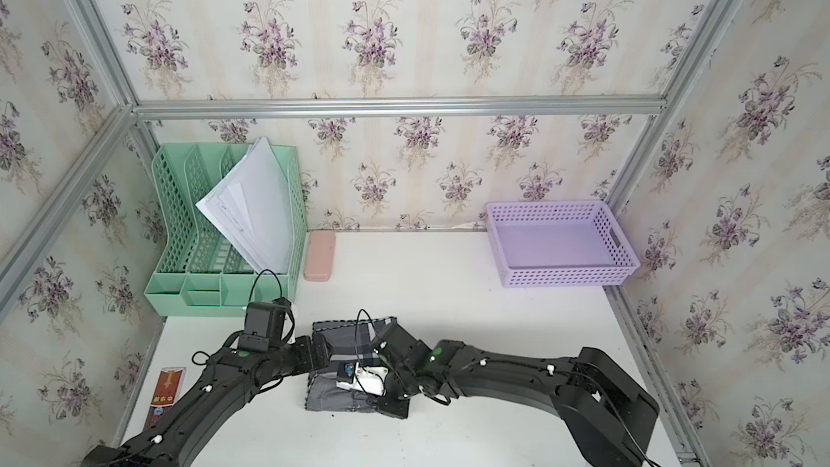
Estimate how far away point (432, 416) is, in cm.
89.3
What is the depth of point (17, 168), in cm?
68.4
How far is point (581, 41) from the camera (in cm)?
89.7
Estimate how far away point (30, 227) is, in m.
0.69
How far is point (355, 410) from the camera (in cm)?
86.3
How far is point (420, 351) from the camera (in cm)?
70.1
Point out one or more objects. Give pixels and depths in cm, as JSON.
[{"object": "white paper sheets", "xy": [251, 205], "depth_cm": 96.6}, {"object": "purple plastic basket", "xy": [575, 241], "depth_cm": 119.8}, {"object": "pink eraser block", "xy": [319, 253], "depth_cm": 119.1}]
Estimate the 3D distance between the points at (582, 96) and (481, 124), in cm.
22.8
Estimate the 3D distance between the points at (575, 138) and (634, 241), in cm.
31.1
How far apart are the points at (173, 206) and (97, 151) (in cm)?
28.7
